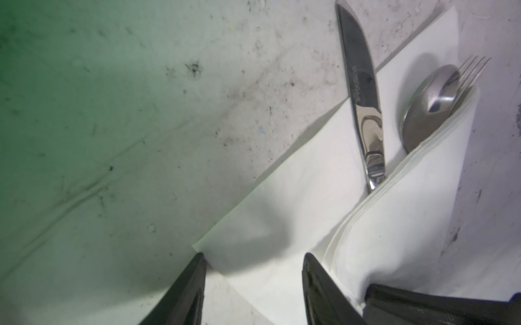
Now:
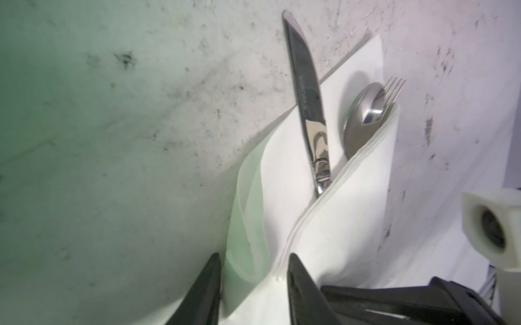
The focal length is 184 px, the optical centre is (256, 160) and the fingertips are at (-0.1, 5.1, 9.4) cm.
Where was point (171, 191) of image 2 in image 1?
[229, 182]
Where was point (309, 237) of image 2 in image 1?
[358, 233]
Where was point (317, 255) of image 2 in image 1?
[368, 252]
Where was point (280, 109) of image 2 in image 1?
[331, 102]
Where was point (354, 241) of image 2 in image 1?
[411, 242]
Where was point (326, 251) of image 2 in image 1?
[378, 249]
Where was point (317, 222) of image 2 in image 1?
[368, 218]
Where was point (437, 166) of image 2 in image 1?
out of view
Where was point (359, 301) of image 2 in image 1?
[415, 306]
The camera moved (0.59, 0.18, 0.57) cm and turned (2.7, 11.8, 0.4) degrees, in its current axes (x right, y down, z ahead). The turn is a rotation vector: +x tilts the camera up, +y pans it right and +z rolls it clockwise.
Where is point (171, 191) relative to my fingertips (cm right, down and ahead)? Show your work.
Same point in image 1: (229, 182)
Lens distortion: small
With the camera's turn undone = (229, 182) rotated by (-2.7, -11.8, -0.4) degrees = (188, 193)
Shift in x = 188 − 171 = 17 px
Pixels from centre = 188 − 256 = -68 px
Depth = (focal length × move right − pixels from centre × move ahead) / shift = (184 × 0.59 − (-68) × 0.57) / 17 = (108.56 − (-38.76)) / 17 = 147.32 / 17 = 8.7 cm
Right of the camera = (x − centre x) × depth / focal length = (171 − 256) × 8.7 / 184 = -4.0 cm
Down from the camera = (y − centre y) × depth / focal length = (191 − 160) × 8.7 / 184 = 1.5 cm
From the fingertips = (right, down, depth) − fingertips = (-4.0, 1.5, 8.7) − (-0.1, 5.1, 9.4) = (-3.9, -3.6, -0.7) cm
Between the fingers? no
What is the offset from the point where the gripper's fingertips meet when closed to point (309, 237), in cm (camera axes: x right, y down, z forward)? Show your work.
Same point in image 1: (358, 233)
Lens distortion: small
With the camera's turn undone = (358, 233) rotated by (-2.7, -11.8, -0.4) degrees = (315, 236)
Shift in x = 315 − 309 = 6 px, too small to triangulate
Estimated depth ≈ 11.7 cm
Right of the camera ≈ 3.4 cm
Down from the camera ≈ 4.6 cm
From the fingertips = (right, down, depth) − fingertips = (3.4, 4.6, 11.7) − (-0.1, 5.1, 9.4) = (3.5, -0.5, 2.3) cm
Between the fingers? no
